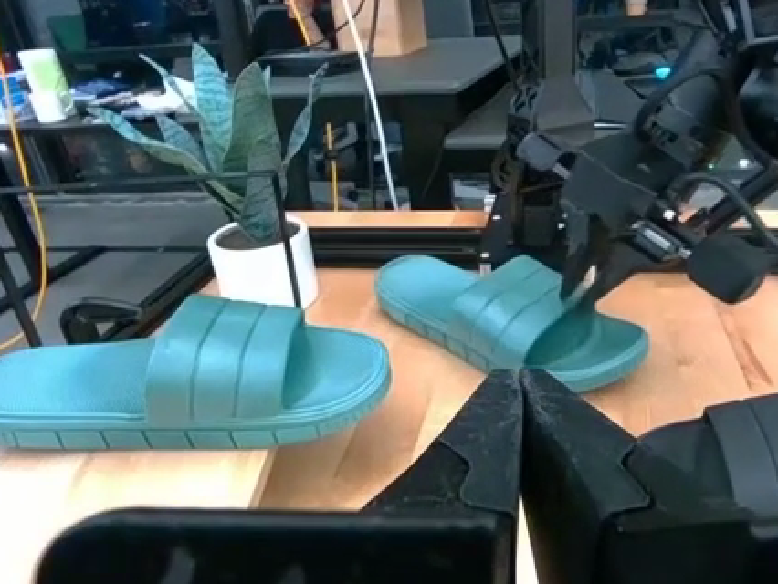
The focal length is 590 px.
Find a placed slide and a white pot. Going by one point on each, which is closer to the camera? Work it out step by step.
Placed slide: pixel (247, 380), depth ≈ 32.4 cm
White pot: pixel (251, 269), depth ≈ 55.5 cm
Compare the depths: 32.4 < 55.5
Closer: placed slide
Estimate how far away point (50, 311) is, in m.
2.534
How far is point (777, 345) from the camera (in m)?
0.493
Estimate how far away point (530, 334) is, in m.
0.436
